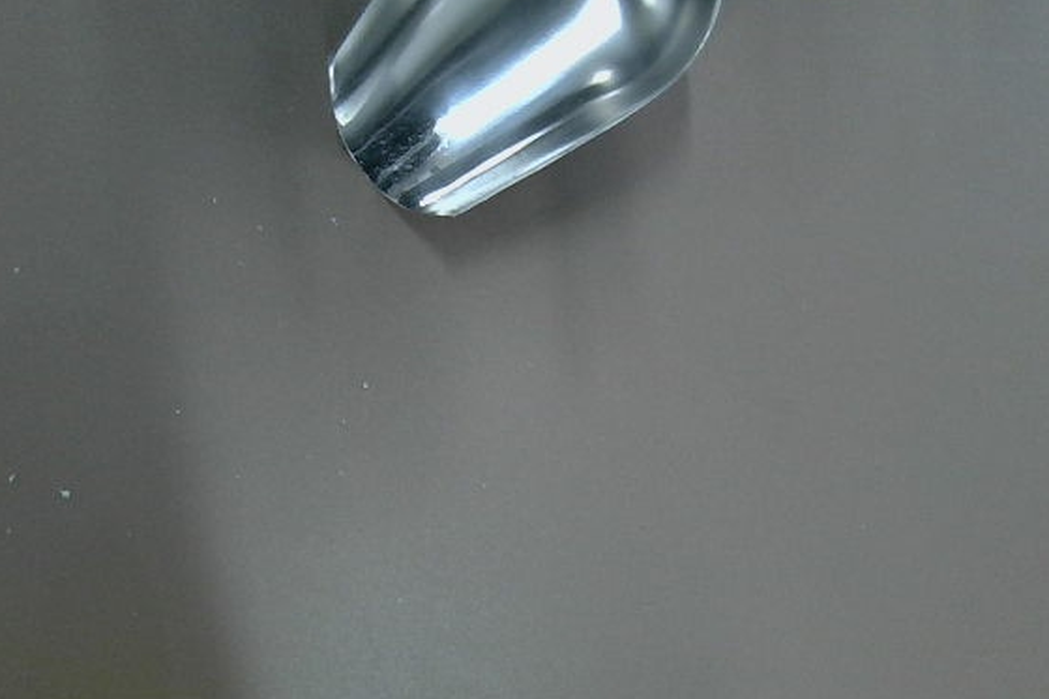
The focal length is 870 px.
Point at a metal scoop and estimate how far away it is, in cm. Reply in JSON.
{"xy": [510, 87], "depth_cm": 30.7}
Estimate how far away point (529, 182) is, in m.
0.332
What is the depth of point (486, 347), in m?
0.337
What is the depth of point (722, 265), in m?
0.346
